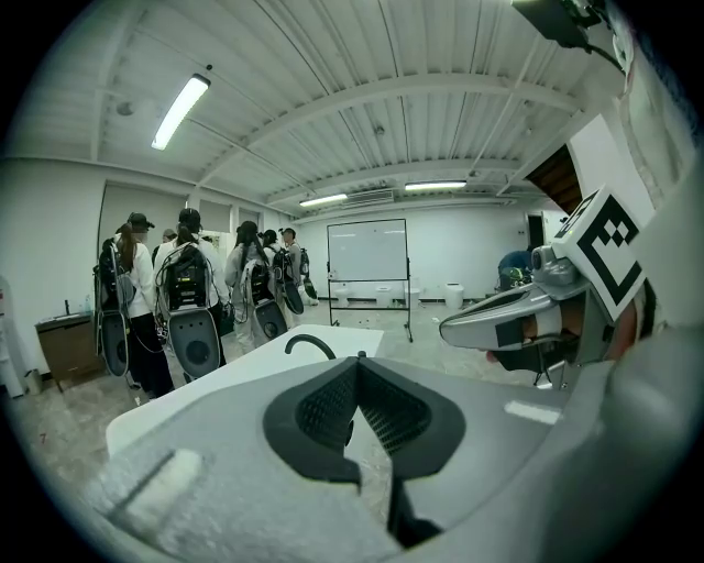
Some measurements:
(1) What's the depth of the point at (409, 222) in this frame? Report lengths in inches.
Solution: around 151.6 in
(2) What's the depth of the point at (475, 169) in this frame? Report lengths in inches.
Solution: around 81.6 in
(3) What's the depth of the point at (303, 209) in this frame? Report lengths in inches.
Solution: around 176.7 in
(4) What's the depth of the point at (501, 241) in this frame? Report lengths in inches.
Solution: around 126.5 in
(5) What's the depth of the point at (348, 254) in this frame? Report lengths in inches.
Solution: around 95.0 in
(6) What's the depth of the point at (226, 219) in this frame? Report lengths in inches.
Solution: around 112.3 in
